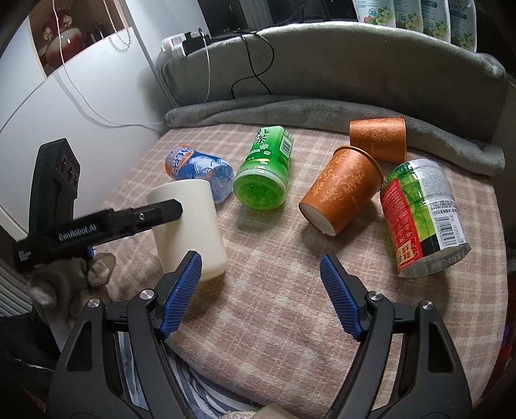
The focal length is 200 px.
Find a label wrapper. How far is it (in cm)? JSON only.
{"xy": [419, 216], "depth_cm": 12.2}
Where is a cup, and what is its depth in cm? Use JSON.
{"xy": [190, 225], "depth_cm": 16.8}
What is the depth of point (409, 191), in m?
0.136
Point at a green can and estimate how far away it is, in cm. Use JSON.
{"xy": [264, 167], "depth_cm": 21.7}
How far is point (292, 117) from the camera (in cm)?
35.0
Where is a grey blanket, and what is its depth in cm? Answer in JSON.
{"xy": [322, 112], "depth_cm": 31.5}
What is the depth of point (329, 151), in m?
0.300
